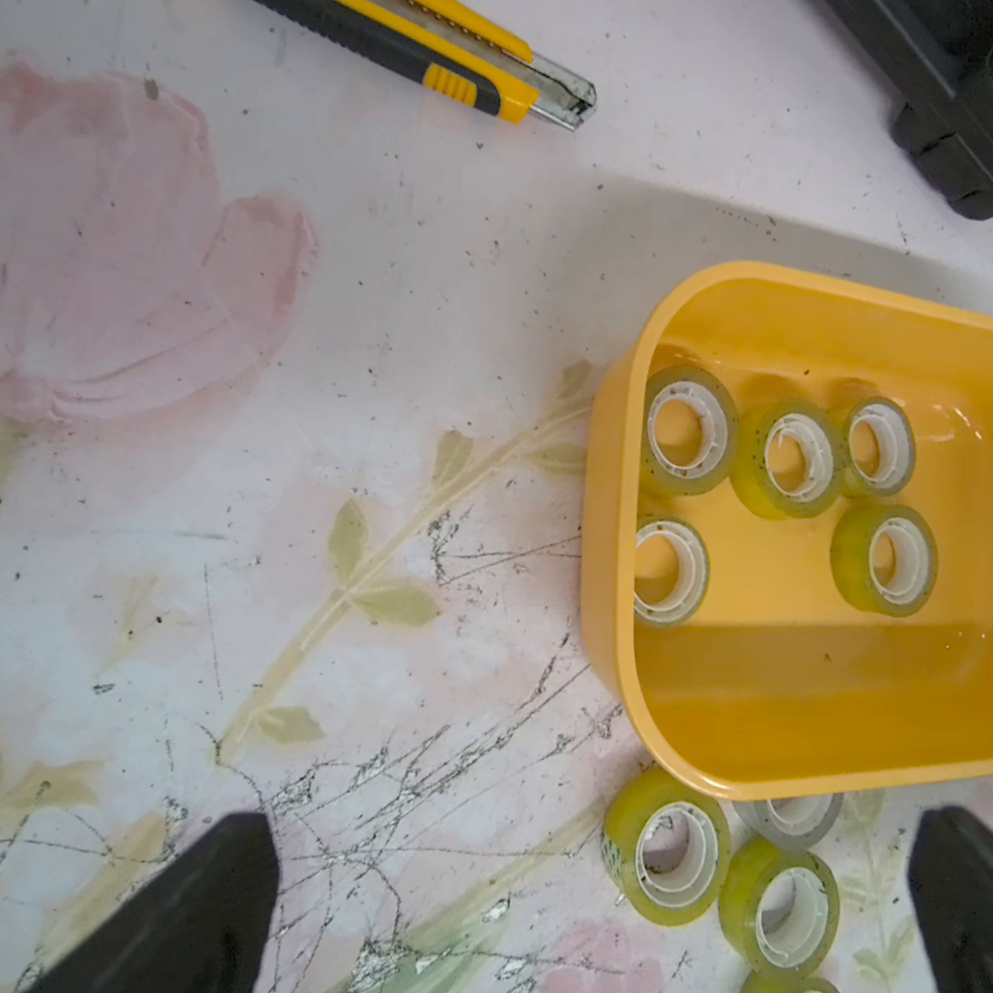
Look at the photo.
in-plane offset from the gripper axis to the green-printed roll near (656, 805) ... 2.3cm to the right and 13.2cm down.
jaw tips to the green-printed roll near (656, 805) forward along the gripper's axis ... 11.0cm.
